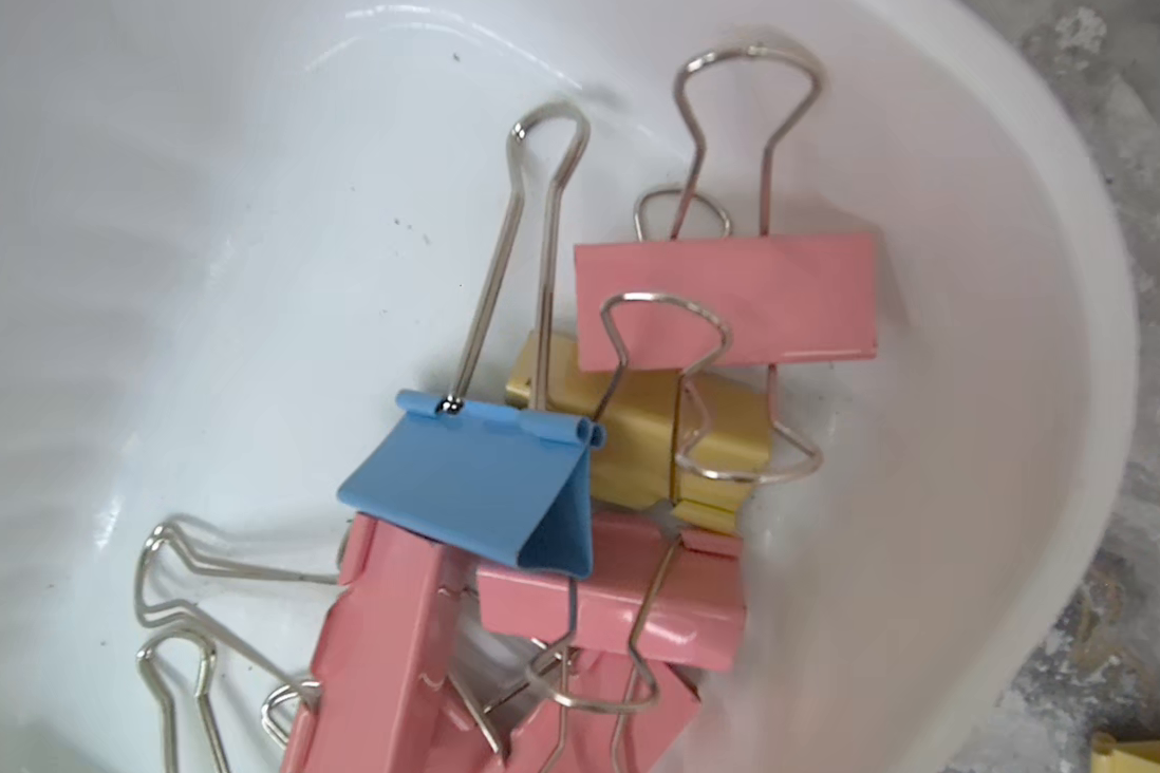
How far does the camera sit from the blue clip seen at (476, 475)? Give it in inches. Somewhere near 5.1 inches.
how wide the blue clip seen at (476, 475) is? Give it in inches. I'd say 1.1 inches.
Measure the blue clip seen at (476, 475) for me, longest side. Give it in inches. Estimated 1.7 inches.
